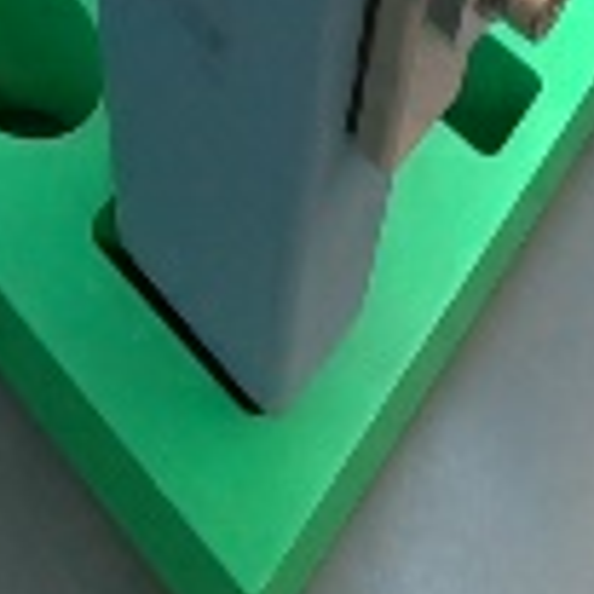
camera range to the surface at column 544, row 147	22.2 cm
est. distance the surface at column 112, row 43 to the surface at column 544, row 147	11.7 cm
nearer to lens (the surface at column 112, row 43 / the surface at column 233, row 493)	the surface at column 112, row 43
